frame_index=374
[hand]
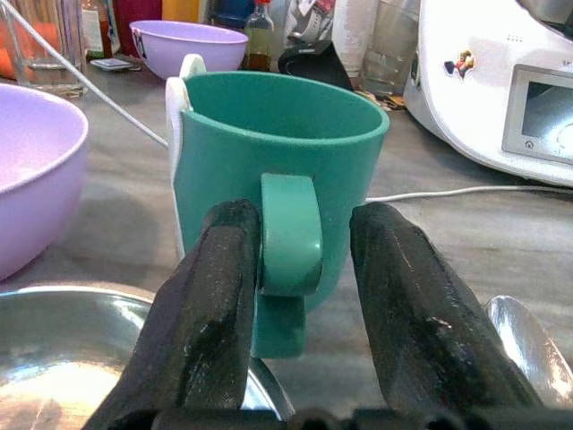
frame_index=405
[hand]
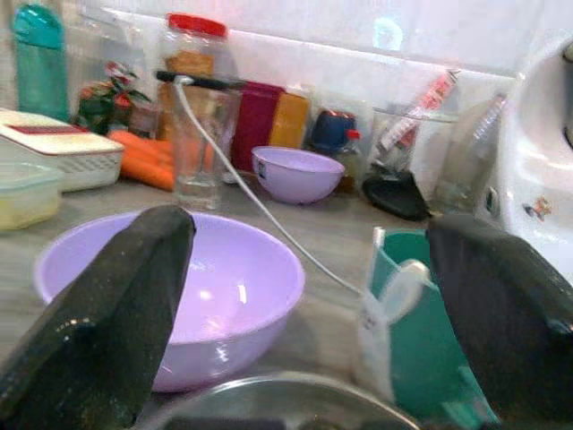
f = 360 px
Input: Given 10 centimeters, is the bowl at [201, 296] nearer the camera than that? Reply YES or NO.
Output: NO.
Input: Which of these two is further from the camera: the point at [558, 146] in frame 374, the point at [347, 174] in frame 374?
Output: The point at [558, 146] in frame 374.
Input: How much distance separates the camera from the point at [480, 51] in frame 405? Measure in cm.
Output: 62.5 centimeters.
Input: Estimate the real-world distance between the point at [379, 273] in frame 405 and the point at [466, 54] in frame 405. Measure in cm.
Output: 58.9 centimeters.
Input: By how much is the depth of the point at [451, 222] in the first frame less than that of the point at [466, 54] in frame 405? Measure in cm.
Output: 36.6 centimeters.
